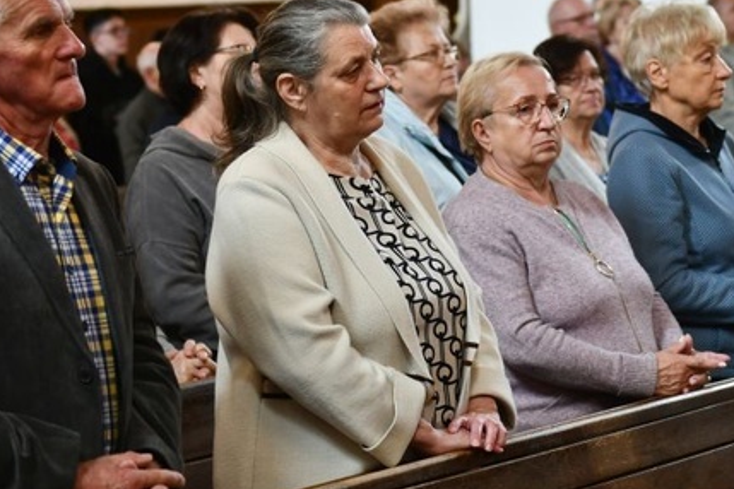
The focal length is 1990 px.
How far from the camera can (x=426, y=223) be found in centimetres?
325

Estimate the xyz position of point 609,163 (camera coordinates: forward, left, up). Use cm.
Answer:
(430, -53, 18)

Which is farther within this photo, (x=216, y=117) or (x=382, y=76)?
(x=216, y=117)

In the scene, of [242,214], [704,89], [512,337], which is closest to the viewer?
[242,214]

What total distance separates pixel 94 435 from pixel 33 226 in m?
0.28

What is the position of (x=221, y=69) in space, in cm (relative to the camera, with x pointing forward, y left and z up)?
(432, 32, 38)

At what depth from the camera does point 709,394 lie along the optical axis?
3.46m

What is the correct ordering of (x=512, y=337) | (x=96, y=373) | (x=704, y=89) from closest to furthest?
(x=96, y=373)
(x=512, y=337)
(x=704, y=89)

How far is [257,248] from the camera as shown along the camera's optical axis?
3038mm

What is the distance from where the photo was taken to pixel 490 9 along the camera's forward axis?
9.88m

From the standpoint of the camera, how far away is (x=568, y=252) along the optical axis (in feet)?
12.3

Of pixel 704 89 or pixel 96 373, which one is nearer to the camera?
pixel 96 373

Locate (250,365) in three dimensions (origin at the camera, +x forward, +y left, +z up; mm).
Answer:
(3110, 181, -187)

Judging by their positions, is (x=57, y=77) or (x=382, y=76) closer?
(x=57, y=77)

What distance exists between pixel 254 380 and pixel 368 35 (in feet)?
1.93

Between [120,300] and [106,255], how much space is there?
6cm

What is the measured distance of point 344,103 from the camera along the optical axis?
3.17 m

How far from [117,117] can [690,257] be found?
5.87 meters

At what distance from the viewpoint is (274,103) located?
3231 millimetres

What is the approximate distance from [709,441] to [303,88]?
941mm

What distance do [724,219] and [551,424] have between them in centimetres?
100

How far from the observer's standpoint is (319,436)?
3.09m

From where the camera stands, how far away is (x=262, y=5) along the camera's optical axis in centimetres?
1534
